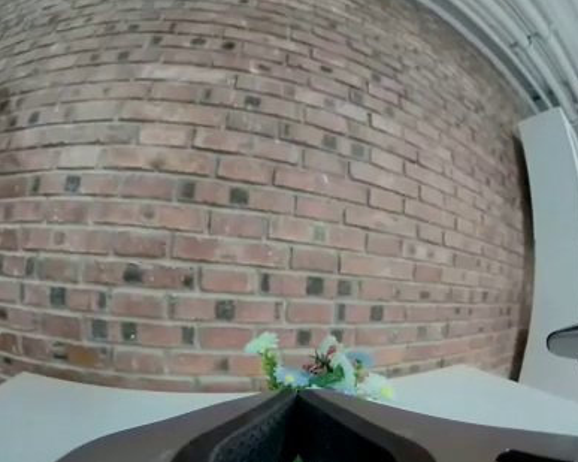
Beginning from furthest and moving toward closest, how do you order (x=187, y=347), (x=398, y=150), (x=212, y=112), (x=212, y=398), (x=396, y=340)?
1. (x=398, y=150)
2. (x=396, y=340)
3. (x=212, y=112)
4. (x=187, y=347)
5. (x=212, y=398)

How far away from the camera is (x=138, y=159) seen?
0.419m

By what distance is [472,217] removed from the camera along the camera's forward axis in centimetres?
68.9

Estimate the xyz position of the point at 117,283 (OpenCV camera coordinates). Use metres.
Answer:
(-0.333, 0.087, 0.369)

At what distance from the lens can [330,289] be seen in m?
0.489

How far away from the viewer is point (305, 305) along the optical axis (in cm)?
46.6

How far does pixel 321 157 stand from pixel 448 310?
1.946ft

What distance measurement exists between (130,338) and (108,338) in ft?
0.160

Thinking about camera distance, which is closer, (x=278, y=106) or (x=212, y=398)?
(x=212, y=398)

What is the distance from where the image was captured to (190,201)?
0.436 meters

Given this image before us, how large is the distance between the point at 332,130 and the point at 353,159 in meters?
0.087

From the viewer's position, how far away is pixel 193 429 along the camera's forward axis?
5.3 cm

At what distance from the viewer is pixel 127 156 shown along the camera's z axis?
414 mm

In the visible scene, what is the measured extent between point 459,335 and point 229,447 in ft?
2.806

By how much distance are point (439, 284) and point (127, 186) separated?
83.4cm

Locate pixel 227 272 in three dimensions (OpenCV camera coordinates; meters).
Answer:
(-0.121, 0.080, 0.432)

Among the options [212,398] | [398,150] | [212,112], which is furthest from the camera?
[398,150]

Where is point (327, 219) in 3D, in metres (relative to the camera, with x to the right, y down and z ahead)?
(0.087, -0.028, 0.514)

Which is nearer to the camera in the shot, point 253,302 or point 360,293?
point 253,302

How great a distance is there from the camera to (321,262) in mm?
493

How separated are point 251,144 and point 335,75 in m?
0.338

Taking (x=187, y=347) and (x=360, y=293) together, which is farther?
(x=360, y=293)

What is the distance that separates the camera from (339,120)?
569 millimetres
